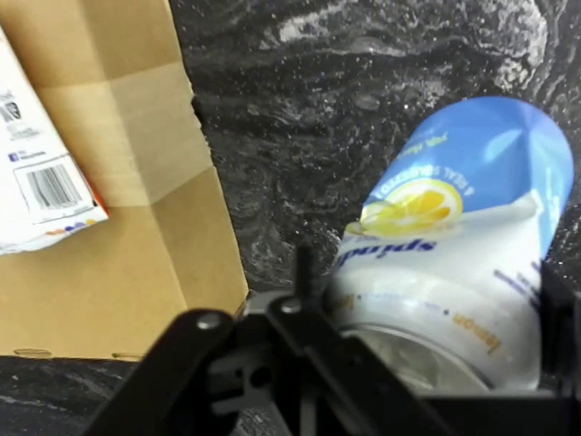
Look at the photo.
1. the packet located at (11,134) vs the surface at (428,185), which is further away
the packet located at (11,134)
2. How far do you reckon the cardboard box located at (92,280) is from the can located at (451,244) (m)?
0.300 m
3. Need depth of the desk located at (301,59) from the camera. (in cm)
34.1 cm
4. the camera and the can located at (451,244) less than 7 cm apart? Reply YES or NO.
NO
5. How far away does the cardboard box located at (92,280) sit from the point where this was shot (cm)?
37.5 cm
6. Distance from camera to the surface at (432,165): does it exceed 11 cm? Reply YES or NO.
YES
